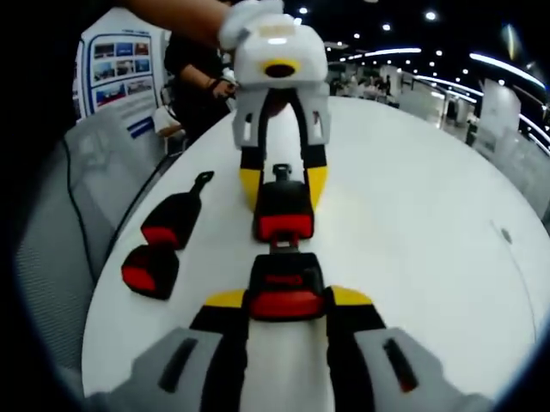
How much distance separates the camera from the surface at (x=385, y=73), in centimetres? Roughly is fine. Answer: 368 cm.
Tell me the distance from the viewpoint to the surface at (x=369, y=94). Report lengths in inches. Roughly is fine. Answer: 161 in.
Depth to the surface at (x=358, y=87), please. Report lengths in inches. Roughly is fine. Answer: 165 in.
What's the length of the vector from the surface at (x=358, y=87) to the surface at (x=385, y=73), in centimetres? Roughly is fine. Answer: 116 cm.
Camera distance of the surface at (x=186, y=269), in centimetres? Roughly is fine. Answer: 14 cm.
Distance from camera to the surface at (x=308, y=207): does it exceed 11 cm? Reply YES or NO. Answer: YES.
